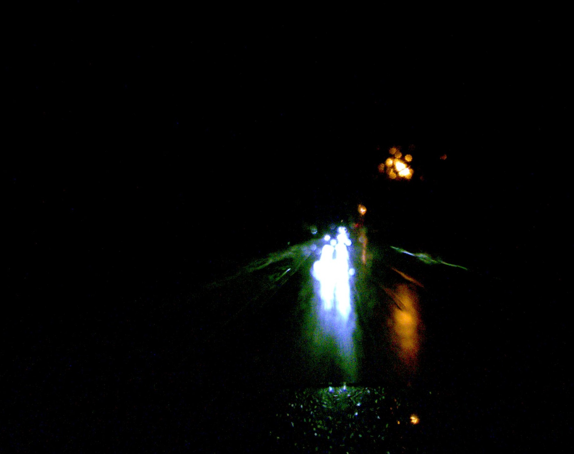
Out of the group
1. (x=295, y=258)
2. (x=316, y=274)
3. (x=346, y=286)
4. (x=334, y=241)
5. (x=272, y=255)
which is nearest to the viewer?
(x=346, y=286)

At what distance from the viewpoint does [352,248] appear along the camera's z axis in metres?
25.0

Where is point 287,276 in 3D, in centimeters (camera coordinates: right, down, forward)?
(3, 189, 1158)

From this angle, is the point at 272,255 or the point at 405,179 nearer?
the point at 272,255

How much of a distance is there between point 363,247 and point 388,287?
1782cm

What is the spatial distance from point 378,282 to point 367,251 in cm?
1201

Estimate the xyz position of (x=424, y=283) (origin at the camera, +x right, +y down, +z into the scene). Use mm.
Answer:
(4104, 1705, 8518)

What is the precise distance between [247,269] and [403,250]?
36.8ft

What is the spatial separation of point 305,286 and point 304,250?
14806mm

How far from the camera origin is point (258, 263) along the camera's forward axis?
1608 cm

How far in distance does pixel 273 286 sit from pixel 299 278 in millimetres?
1950

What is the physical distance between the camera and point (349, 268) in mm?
12921

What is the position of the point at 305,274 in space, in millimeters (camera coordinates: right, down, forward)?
(724, 1877, 11909)

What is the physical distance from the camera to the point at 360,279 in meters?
9.93

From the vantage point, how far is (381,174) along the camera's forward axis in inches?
1529

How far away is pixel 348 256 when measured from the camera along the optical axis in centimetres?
1826

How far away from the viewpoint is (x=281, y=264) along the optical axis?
1596 centimetres

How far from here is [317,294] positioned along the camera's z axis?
798 cm

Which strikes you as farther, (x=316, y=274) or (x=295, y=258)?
(x=295, y=258)

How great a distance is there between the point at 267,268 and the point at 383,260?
5.95 m

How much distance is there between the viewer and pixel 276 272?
1226 cm

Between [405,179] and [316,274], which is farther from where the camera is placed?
[405,179]

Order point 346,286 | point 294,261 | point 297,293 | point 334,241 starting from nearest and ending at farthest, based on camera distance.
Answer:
point 297,293 < point 346,286 < point 294,261 < point 334,241
